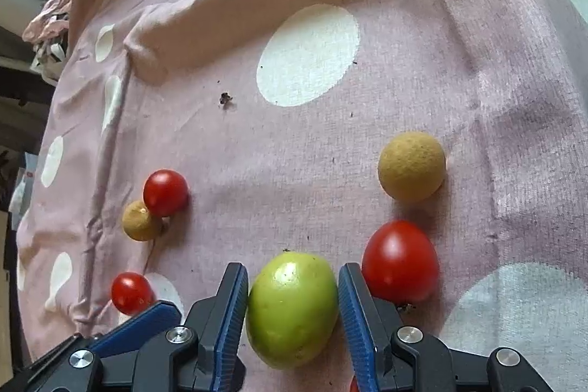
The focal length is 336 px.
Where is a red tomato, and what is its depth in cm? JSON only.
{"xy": [400, 261], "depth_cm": 10.4}
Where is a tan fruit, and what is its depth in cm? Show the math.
Pixel: (412, 167)
Edges: (411, 131), (411, 205)
Size in the image = 205 - 131 = 74 px
Actual size: about 2.7 cm
Distance from the camera = focal length * actual size / size in the image = 336 * 2.7 / 74 = 12.3 cm
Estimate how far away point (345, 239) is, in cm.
14.1
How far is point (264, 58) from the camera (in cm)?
20.1
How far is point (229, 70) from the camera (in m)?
0.216
